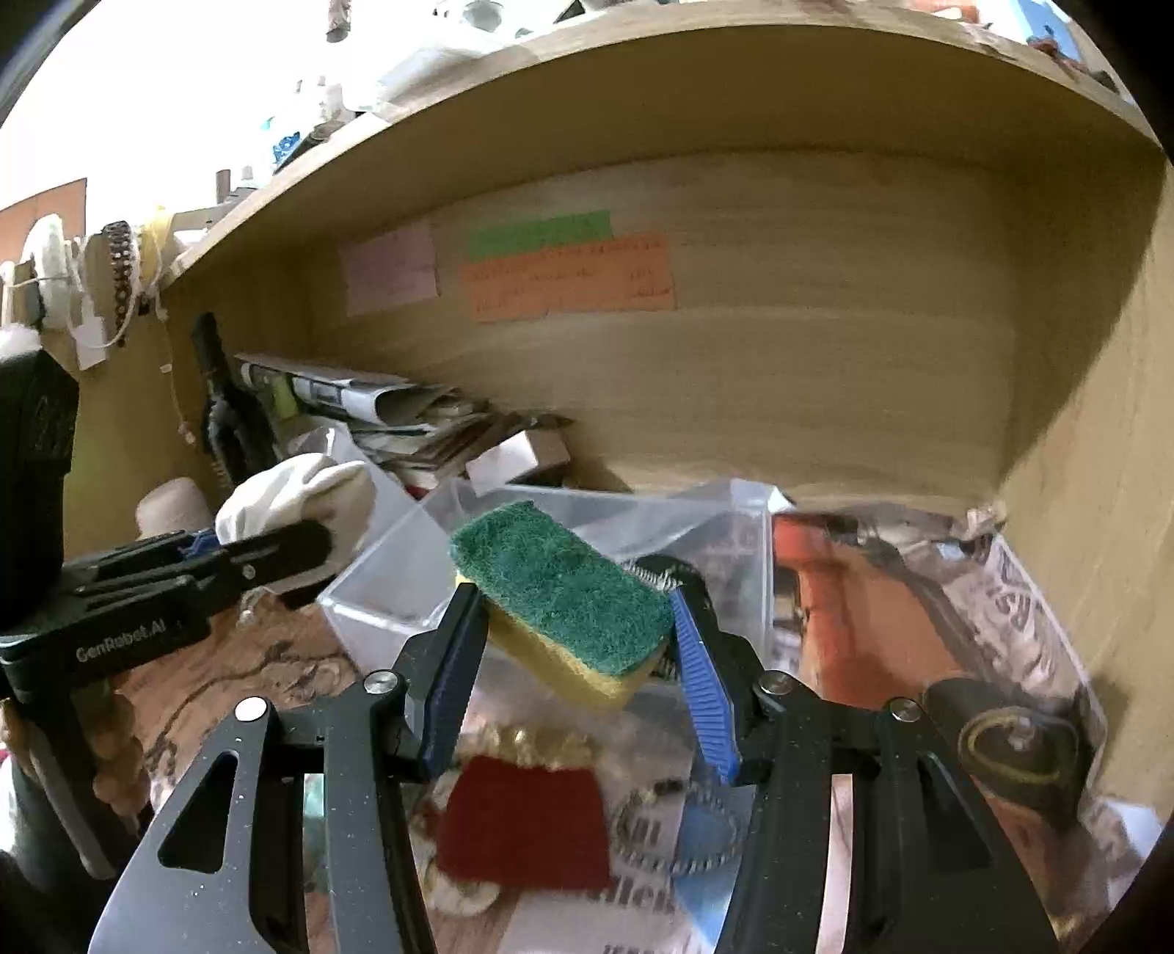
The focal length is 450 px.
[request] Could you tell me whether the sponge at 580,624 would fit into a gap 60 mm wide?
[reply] yep
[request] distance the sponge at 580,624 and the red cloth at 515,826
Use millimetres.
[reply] 135
